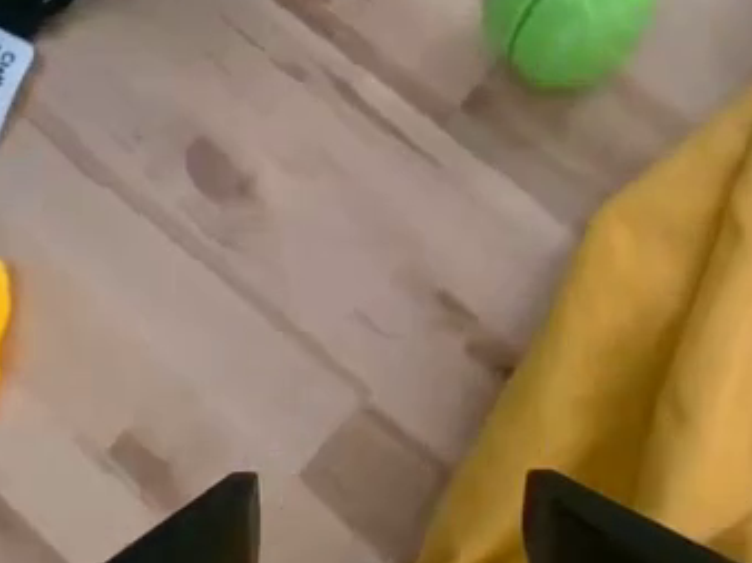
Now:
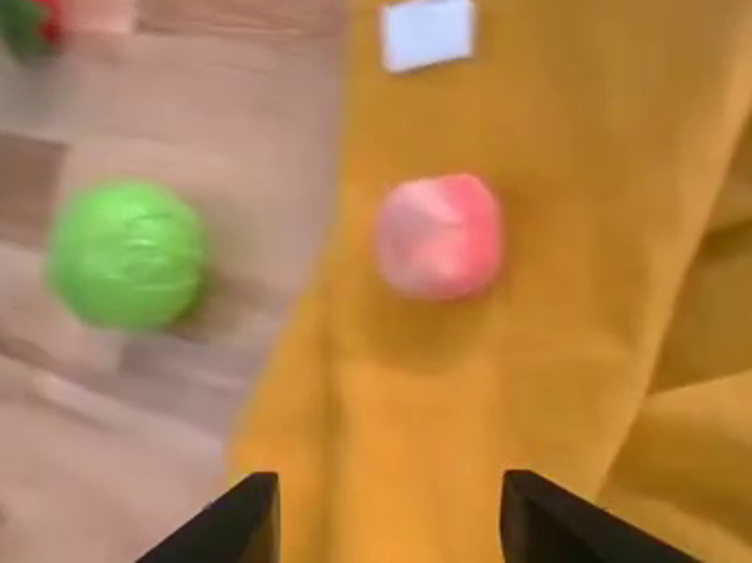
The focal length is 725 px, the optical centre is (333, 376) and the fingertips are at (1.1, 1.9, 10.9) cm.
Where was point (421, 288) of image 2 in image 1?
out of view
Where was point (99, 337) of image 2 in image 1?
[449, 65]
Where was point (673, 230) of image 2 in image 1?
out of view
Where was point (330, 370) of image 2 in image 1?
[731, 194]
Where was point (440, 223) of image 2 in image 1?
out of view
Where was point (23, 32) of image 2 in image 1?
out of view
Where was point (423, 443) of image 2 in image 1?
out of view
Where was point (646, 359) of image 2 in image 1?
out of view
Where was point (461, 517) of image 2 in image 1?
out of view
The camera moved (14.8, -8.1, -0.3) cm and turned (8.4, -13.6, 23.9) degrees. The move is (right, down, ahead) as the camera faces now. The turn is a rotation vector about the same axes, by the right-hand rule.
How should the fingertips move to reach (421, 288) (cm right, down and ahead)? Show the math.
Same point in image 1: out of view, so can't triangulate
Estimated depth ≈ 17.9 cm
Right of the camera = (x − centre x) × depth ÷ focal length = (421 − 333) × 17.9 ÷ 725 = 2.2 cm
Down from the camera = (y − centre y) × depth ÷ focal length = (288 − 376) × 17.9 ÷ 725 = -2.2 cm
From the fingertips = (right, down, depth) − fingertips = (2.2, -2.2, 17.9) − (1.1, 1.9, 10.9) = (1.1, -4.1, 7.0) cm
Would the fingertips close on that exact spot? no
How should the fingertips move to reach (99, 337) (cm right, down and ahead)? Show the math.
Same point in image 1: (449, 65)
Lens distortion: small
Corrected for the turn = (449, 65) rotated by (-8.4, 13.6, -23.9) degrees = (502, 116)
Disparity in x = 502 − 99 = 403 px
Pixels from centre = 502 − 333 = 169 px
Depth = (focal length × move right − pixels from centre × move ahead) ÷ disparity = (725 × 14.8 − 169 × (-0.3)) ÷ 403 = (10730 − (-50.7)) ÷ 403 = 10780.7 ÷ 403 = 26.8 cm
Right of the camera = (x − centre x) × depth ÷ focal length = (99 − 333) × 26.8 ÷ 725 = -8.6 cm
Down from the camera = (y − centre y) × depth ÷ focal length = (337 − 376) × 26.8 ÷ 725 = -1.4 cm
From the fingertips = (right, down, depth) − fingertips = (-8.6, -1.4, 26.8) − (1.1, 1.9, 10.9) = (-9.7, -3.3, 15.9) cm
Would the fingertips close on that exact spot? no
